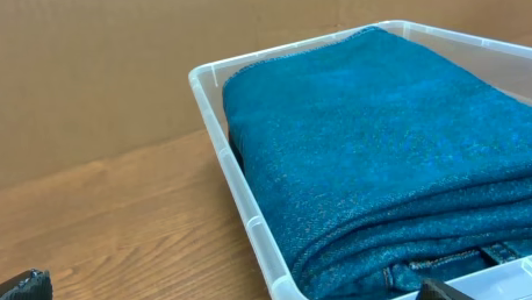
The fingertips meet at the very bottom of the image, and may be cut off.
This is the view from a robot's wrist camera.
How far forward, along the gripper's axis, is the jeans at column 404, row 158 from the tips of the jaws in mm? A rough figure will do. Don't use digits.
One hundred thirty-five millimetres.
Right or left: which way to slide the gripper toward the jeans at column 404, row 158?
Right.
